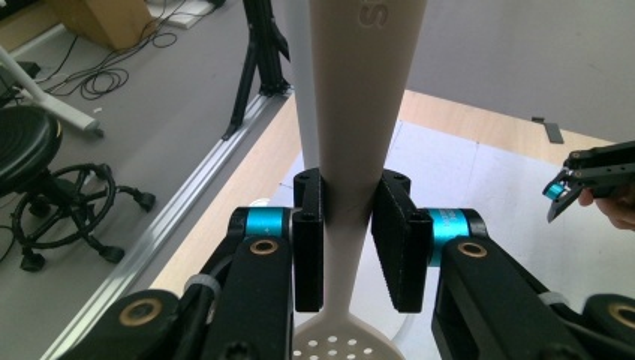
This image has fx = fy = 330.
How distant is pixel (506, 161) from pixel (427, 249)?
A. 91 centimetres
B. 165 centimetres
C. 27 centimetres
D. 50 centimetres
D.
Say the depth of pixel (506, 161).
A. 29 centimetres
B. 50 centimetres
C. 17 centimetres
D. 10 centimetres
B.
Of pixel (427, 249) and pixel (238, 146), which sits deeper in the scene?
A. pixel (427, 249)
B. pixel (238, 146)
B.
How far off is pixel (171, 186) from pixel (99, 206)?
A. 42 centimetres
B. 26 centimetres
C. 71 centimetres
B.
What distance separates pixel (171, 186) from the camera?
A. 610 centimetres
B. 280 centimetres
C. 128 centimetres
C.
